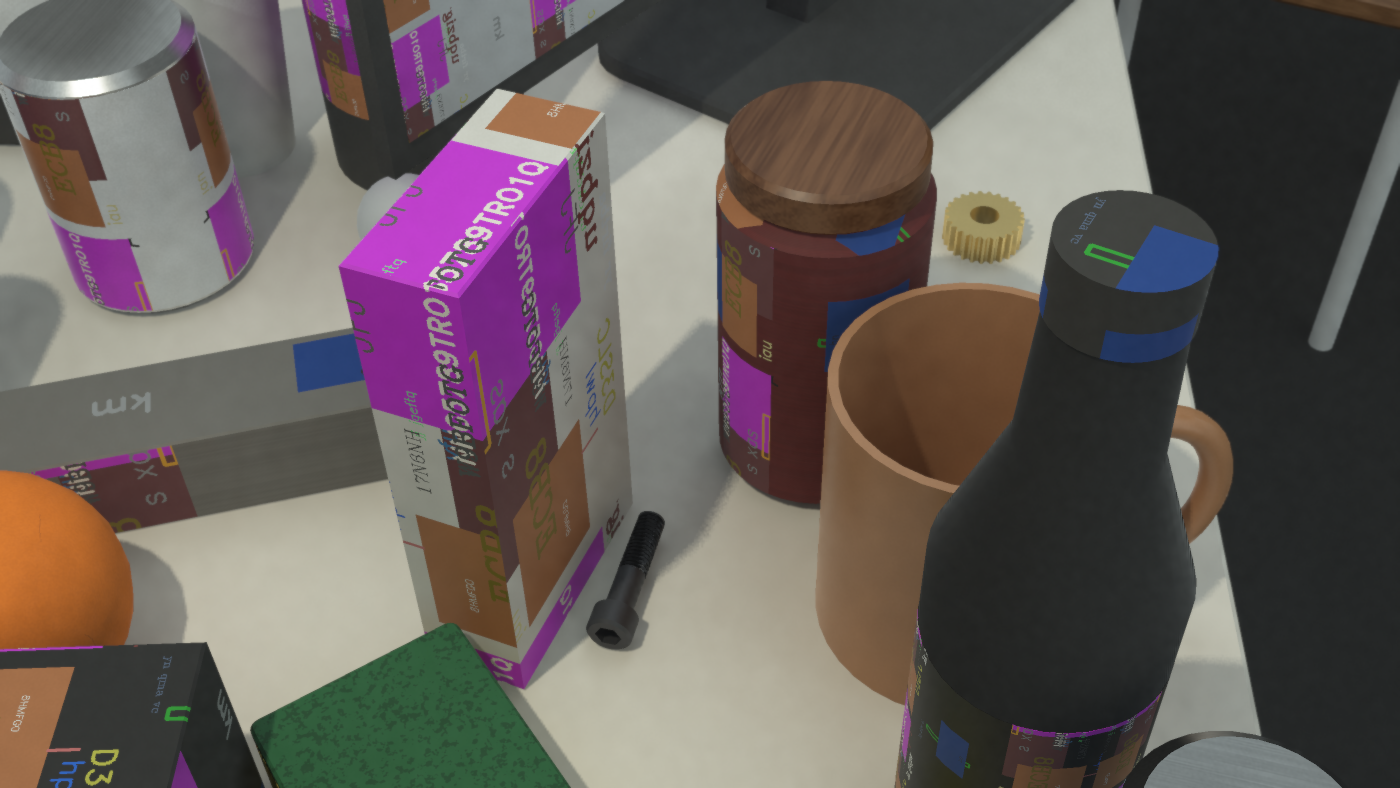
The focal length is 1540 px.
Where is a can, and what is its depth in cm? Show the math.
Location: (127, 150)
Edge pixels: (34, 177), (222, 124)
Span in the image = √((222 − 34)² + (177 − 124)²) = 195 px
Real span ≈ 7.2 cm
Distance from the camera = focal length × real span ÷ span in the image = 1540 × 7.2 ÷ 195 = 56.9 cm
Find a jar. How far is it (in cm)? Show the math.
Location: (809, 260)
Edge pixels: (717, 292), (903, 292)
Span in the image = 903 − 717 = 186 px
Real span ≈ 6.1 cm
Distance from the camera = focal length × real span ÷ span in the image = 1540 × 6.1 ÷ 186 = 50.5 cm
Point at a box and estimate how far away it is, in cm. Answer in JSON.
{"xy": [500, 373], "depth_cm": 41.0}
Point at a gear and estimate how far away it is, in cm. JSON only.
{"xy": [983, 227], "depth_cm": 63.5}
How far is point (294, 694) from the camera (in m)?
0.491
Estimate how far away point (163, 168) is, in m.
0.580
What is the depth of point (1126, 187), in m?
0.674
